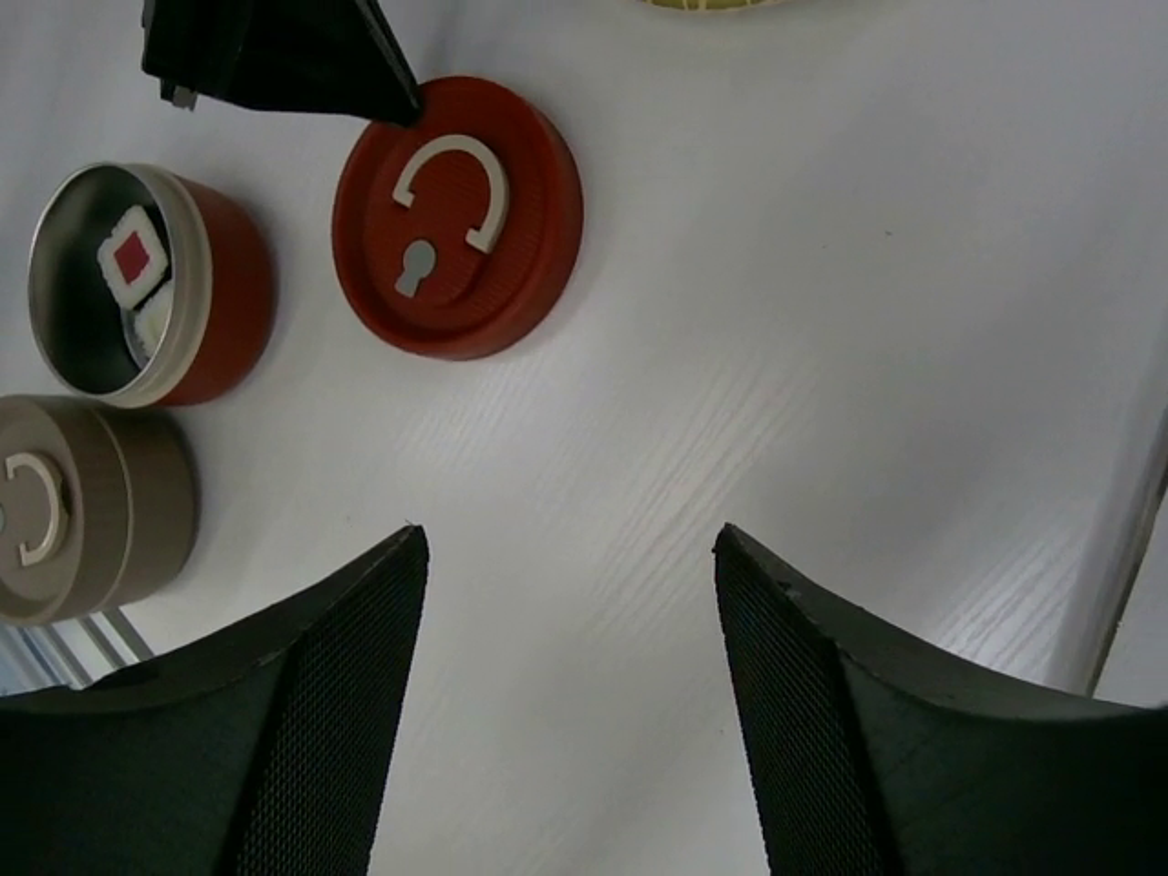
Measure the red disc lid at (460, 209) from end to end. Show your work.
Real size ≈ 11.1 cm
Edges: (425, 352), (492, 83)
Size in pixels = √((492 − 425)² + (352 − 83)²) = 277 px
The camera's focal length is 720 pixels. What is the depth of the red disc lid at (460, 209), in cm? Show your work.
Distance from the camera = focal length × real size / size in pixels = 720 × 11.1 / 277 = 28.9 cm
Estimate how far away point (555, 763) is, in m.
0.299
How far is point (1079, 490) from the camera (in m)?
0.219
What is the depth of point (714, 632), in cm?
26.9
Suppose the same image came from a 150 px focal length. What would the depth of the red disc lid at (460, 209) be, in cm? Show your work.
Distance from the camera = focal length × real size / size in pixels = 150 × 11.1 / 277 = 6.0 cm
